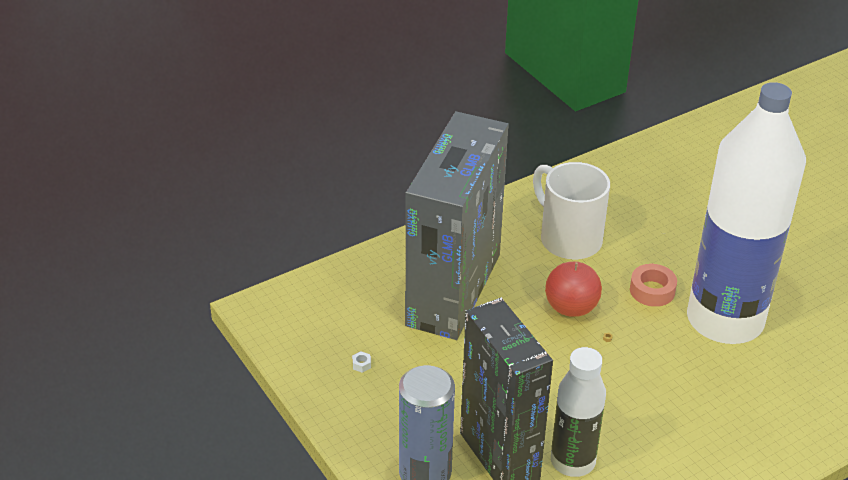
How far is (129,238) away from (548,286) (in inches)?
52.99

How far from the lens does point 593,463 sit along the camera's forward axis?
4.447 feet

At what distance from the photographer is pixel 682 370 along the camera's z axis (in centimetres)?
146.6

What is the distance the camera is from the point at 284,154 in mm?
2851

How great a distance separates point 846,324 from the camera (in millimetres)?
1523

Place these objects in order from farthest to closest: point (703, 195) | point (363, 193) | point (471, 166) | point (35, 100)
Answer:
1. point (35, 100)
2. point (363, 193)
3. point (703, 195)
4. point (471, 166)

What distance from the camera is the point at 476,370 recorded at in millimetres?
1299

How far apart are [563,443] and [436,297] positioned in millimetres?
230

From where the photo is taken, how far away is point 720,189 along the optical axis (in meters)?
1.386

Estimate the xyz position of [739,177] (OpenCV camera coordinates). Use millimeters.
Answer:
(318, -63, 1355)

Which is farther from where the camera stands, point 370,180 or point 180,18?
point 180,18

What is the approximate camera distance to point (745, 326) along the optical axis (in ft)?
4.860

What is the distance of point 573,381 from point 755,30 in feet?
7.085

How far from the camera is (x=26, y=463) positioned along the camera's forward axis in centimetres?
222.0

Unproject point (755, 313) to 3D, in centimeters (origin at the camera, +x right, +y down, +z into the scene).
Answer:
(36.3, 8.0, 147.2)

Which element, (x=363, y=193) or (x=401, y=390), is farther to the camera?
(x=363, y=193)

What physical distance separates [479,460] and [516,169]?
4.946 ft
